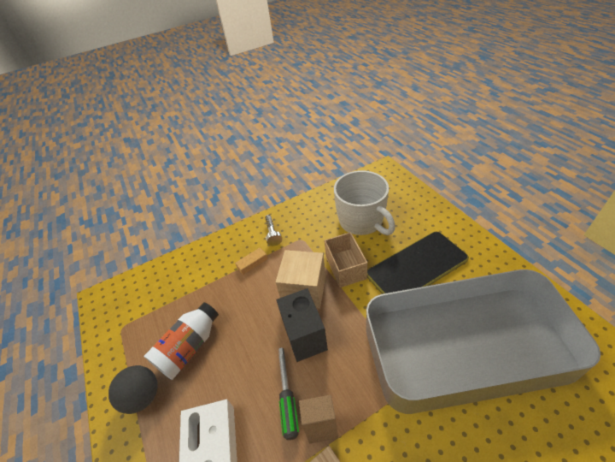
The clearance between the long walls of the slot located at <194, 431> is 13 mm.
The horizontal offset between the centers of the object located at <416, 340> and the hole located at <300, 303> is 219 mm.
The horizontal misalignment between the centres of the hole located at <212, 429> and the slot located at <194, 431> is 22 mm.
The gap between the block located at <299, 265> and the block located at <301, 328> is 7 mm.
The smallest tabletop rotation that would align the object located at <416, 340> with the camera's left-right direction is 8 degrees.
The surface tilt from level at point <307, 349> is 90 degrees.
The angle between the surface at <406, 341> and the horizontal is 0 degrees.
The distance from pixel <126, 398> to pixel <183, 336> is 92 mm.
